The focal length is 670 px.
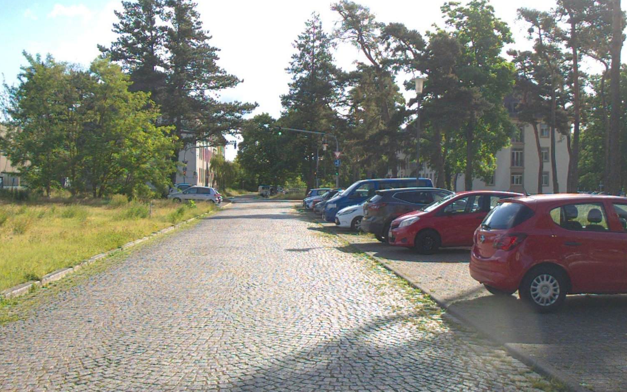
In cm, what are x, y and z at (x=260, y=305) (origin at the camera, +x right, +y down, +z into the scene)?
(-67, 131, 847)

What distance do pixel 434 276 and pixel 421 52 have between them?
43.3 meters

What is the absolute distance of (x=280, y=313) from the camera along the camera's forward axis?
7.92 m

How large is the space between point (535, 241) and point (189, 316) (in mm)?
4493

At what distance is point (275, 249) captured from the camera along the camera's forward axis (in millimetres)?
16449

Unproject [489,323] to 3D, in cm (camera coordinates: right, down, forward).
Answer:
(205, 142, 781)

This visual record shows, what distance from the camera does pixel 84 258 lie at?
13.7 metres

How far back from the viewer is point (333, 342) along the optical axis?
254 inches

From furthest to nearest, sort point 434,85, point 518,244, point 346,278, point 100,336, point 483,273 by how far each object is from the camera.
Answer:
point 434,85
point 346,278
point 483,273
point 518,244
point 100,336

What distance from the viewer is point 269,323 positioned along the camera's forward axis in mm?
7276

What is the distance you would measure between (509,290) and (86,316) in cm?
540

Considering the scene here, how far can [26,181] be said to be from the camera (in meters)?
47.9

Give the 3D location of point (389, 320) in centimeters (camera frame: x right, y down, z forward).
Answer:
(88, 137, 774)

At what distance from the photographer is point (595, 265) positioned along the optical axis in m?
8.73

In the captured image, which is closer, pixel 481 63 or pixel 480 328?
pixel 480 328

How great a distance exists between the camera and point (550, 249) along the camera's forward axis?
870 cm

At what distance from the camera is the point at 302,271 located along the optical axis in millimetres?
12085

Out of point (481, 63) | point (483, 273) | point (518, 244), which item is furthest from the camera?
point (481, 63)

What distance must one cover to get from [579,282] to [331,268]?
508 cm

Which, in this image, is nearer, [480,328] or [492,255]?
[480,328]

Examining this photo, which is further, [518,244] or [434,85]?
[434,85]

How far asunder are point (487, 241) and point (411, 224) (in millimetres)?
6970

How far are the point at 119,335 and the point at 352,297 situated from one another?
353 cm
